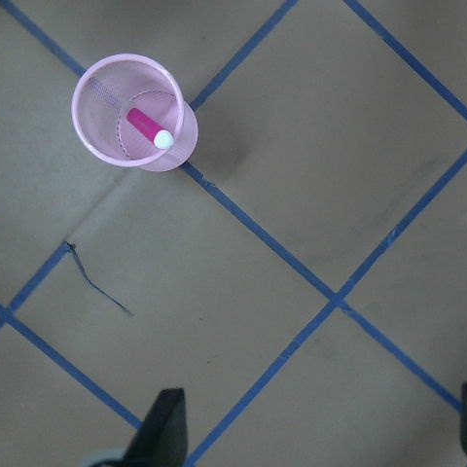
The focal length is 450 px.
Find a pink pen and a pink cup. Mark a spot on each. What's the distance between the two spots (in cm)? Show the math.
Pink pen: pixel (162, 140), depth ≈ 35.1 cm
Pink cup: pixel (122, 83), depth ≈ 39.9 cm
Offset in the image plane ≈ 7.9 cm
Depth offset = 39.9 - 35.1 = 4.8 cm
Straight-line distance = sqrt(offset in the image plane^2 + depth offset^2) = sqrt(7.9^2 + 4.8^2) = 9.2 cm
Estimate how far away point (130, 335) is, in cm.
47.1
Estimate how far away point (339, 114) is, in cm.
46.9
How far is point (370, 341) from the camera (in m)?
0.485
